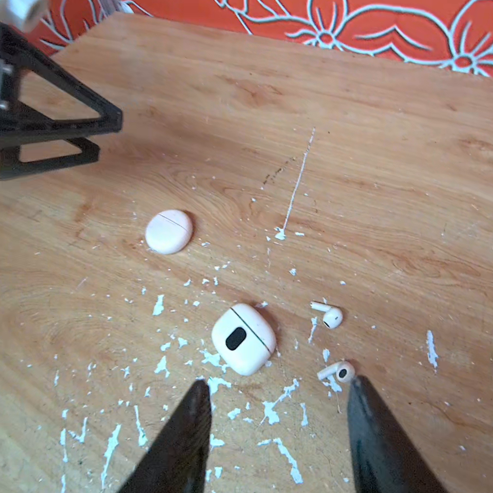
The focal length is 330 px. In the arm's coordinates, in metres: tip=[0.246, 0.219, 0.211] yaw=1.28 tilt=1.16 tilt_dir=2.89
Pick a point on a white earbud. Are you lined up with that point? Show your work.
White earbud: pixel (342, 369)
Going straight down, the gripper lands at: (309, 461)
Error right in the picture ≈ 0.030 m
Error up in the picture ≈ 0.056 m
Picture right, in the arm's axes = (cos(yaw), sin(yaw)) = (cos(1.28), sin(1.28)) = (0.287, 0.958)
Picture up, in the arm's axes = (-sin(yaw), cos(yaw)) = (-0.958, 0.287)
Move = error right × picture right + error up × picture up = 0.030 × (0.287, 0.958) + 0.056 × (-0.958, 0.287) = (-0.045, 0.045) m
Goal = tip + move = (0.246, 0.219) + (-0.045, 0.045) = (0.201, 0.264) m
Distance to move = √((-0.045)² + 0.045²) = 0.064 m
Lined up (within 0.02 m)? 0.064 ≥ 0.02, so no
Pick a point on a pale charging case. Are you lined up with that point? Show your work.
Pale charging case: pixel (241, 333)
Going straight down, the gripper lands at: (309, 461)
Error right in the picture ≈ -0.053 m
Error up in the picture ≈ 0.081 m
Picture right, in the arm's axes = (cos(yaw), sin(yaw)) = (cos(1.28), sin(1.28)) = (0.287, 0.958)
Picture up, in the arm's axes = (-sin(yaw), cos(yaw)) = (-0.958, 0.287)
Move = error right × picture right + error up × picture up = -0.053 × (0.287, 0.958) + 0.081 × (-0.958, 0.287) = (-0.093, -0.028) m
Goal = tip + move = (0.246, 0.219) + (-0.093, -0.028) = (0.153, 0.191) m
Distance to move = √((-0.093)² + (-0.028)²) = 0.097 m
Lined up (within 0.02 m)? 0.097 ≥ 0.02, so no
